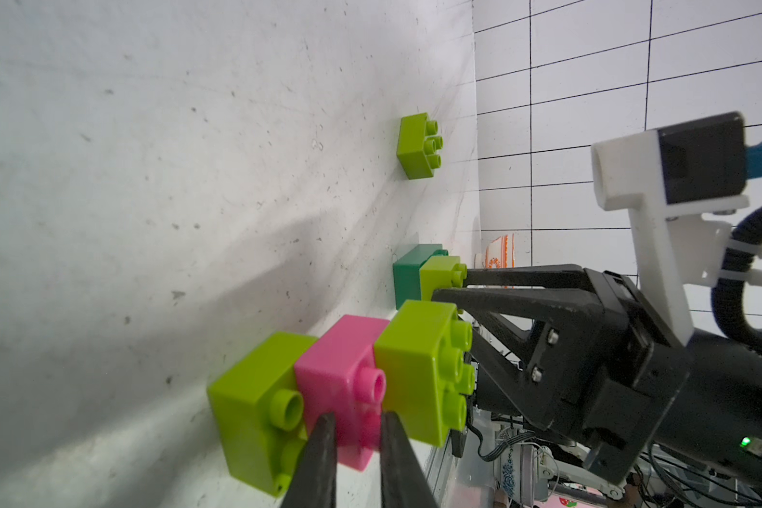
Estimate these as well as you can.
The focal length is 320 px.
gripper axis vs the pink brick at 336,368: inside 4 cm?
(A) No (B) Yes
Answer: B
